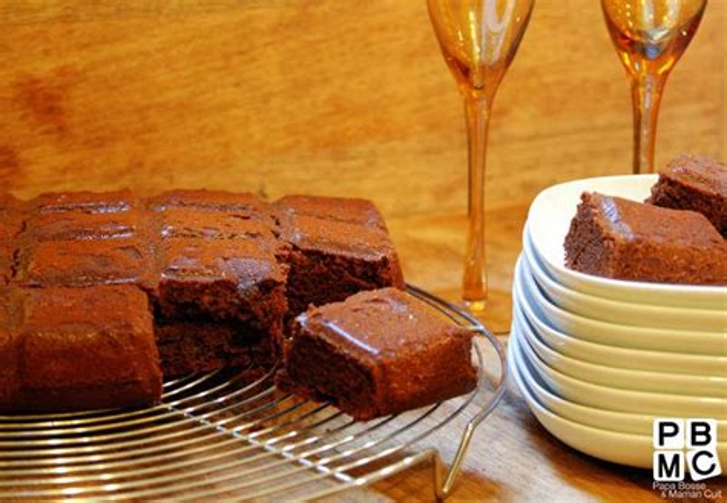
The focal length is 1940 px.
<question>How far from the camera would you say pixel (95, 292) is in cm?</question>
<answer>67.9 cm.</answer>
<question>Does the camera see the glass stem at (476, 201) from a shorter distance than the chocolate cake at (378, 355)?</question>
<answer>No.</answer>
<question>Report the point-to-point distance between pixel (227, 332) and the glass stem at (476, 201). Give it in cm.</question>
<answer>13.6 cm.</answer>
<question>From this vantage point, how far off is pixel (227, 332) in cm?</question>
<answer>71.8 cm.</answer>
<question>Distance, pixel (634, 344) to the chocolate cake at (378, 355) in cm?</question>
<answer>8.4 cm.</answer>
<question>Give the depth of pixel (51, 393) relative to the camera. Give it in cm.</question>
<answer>66.1 cm.</answer>
